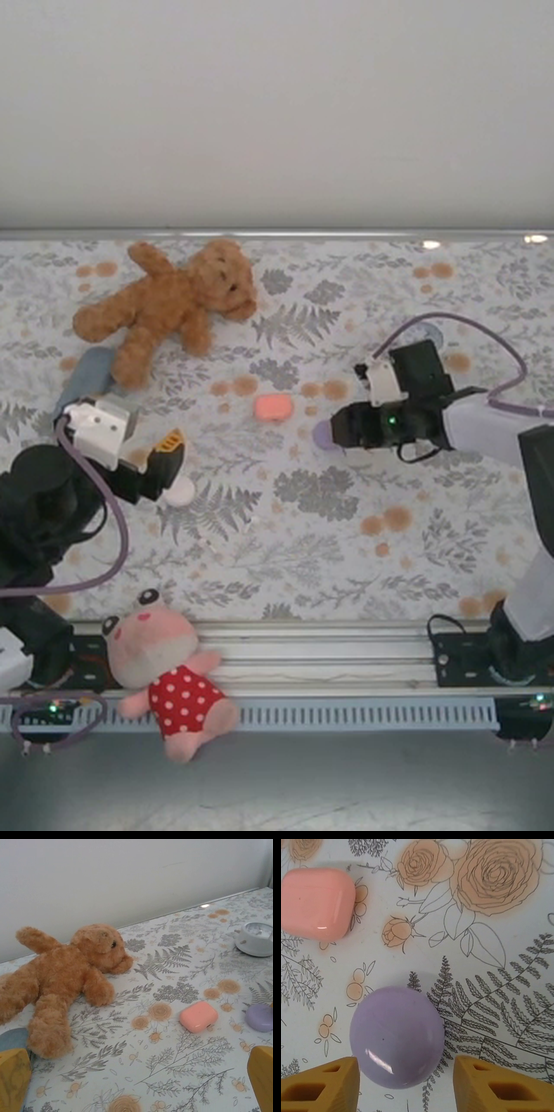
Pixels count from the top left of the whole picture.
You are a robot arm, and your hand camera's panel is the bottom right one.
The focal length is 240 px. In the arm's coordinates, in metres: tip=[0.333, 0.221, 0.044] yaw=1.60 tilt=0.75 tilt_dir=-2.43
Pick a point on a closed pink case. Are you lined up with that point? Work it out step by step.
Closed pink case: pixel (316, 903)
Going straight down, the gripper lands at: (418, 1063)
Error right in the image ≈ -0.064 m
Error up in the image ≈ 0.085 m
Image right, in the arm's axes = (cos(yaw), sin(yaw)) = (cos(1.60), sin(1.60)) = (-0.029, 1.000)
Image up, in the arm's axes = (-sin(yaw), cos(yaw)) = (-1.000, -0.029)
Move = error right × image right + error up × image up = -0.064 × (-0.029, 1.000) + 0.085 × (-1.000, -0.029) = (-0.083, -0.066) m
Target = tip + move = (0.333, 0.221) + (-0.083, -0.066) = (0.250, 0.155) m
Length of the move = √((-0.083)² + (-0.066)²) = 0.106 m
Lined up (within 0.02 m)? 0.106 ≥ 0.02, so no
